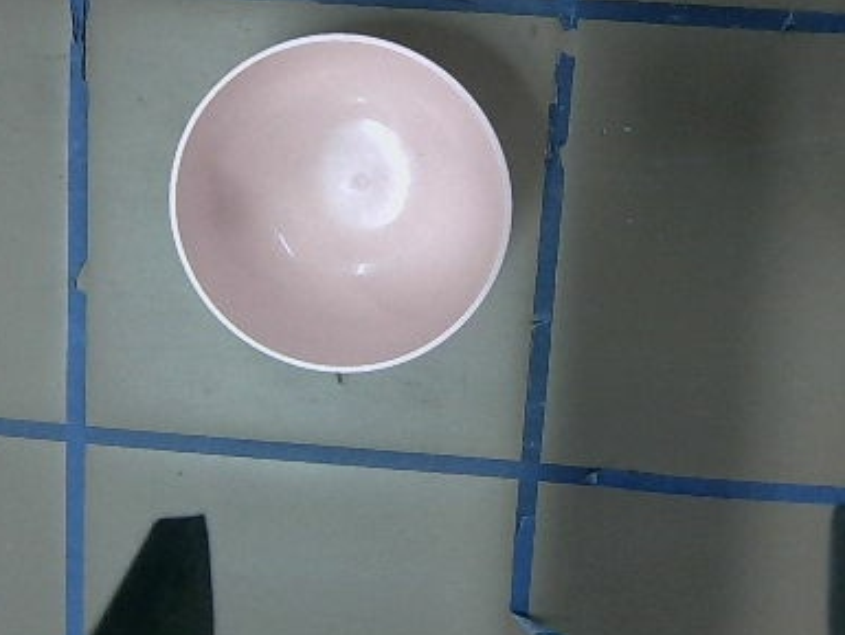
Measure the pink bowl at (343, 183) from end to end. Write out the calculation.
Real span ~ 15.3 cm
Opposite edges: (170, 203), (510, 203)
Span in the image = 510 - 170 = 340 px
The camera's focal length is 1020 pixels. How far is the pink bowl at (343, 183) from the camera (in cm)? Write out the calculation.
Distance = focal length * real span / span in the image = 1020 * 15.3 / 340 = 45.9 cm
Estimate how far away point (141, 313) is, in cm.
52.5
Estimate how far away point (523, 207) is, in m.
0.505
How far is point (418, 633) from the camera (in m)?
0.546
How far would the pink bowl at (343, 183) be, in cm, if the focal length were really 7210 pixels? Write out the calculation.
Distance = focal length * real span / span in the image = 7210 * 15.3 / 340 = 324.4 cm
